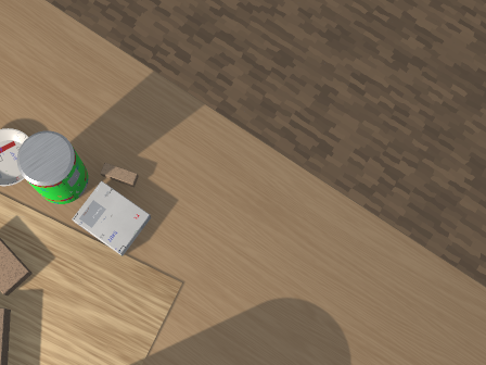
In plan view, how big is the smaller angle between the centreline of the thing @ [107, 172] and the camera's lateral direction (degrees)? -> 19
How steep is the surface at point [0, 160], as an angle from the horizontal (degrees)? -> 0
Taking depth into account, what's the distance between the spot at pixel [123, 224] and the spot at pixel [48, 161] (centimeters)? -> 13.9
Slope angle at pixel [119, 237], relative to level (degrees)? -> 0
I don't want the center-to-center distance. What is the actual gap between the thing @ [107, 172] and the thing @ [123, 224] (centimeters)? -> 1.1
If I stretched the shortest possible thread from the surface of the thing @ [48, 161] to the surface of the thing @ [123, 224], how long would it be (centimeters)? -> 1.5
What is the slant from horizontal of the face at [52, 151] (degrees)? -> 0
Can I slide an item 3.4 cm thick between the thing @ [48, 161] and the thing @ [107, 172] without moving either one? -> no
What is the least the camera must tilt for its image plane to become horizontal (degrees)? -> 15
